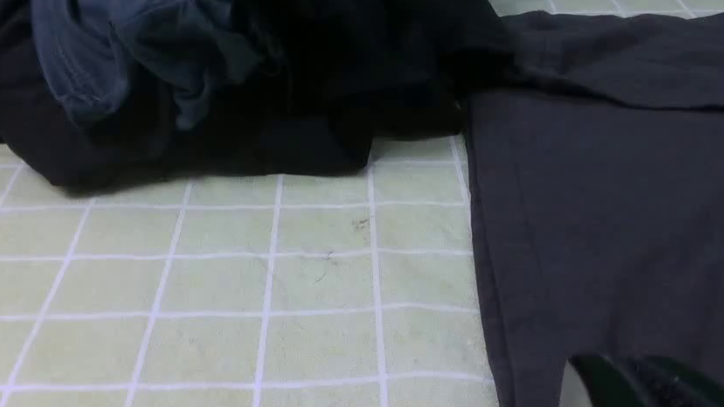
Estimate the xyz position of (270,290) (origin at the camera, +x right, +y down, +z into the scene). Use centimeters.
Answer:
(-3.9, 3.8, 33.7)

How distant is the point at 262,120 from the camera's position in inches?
15.45

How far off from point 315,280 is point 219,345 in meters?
0.06

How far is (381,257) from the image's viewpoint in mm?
357

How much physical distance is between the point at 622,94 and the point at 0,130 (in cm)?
34.0

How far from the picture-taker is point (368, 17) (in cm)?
39.2

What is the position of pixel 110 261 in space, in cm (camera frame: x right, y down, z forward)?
(-11.2, 2.6, 34.6)

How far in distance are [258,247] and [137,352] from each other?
0.08 metres

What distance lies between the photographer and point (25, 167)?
387 millimetres

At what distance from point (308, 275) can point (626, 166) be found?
0.595ft

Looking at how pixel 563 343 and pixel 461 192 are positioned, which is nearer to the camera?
pixel 563 343

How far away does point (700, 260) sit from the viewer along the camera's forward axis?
35.4 centimetres

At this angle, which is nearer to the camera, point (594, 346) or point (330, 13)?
point (594, 346)

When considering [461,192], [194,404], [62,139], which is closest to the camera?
[194,404]

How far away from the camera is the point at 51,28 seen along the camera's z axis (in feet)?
1.11

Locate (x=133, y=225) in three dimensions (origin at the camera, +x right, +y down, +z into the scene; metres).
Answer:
(-0.108, 0.010, 0.367)

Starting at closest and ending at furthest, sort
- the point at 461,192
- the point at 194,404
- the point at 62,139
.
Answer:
1. the point at 194,404
2. the point at 62,139
3. the point at 461,192

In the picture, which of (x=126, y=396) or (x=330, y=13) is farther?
(x=330, y=13)

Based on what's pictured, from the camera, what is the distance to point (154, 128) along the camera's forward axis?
34.0 cm

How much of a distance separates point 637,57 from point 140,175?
0.32m

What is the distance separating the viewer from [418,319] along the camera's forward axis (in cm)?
32.3

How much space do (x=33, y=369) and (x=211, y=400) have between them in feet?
0.23

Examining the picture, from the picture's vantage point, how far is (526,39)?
48.3 centimetres
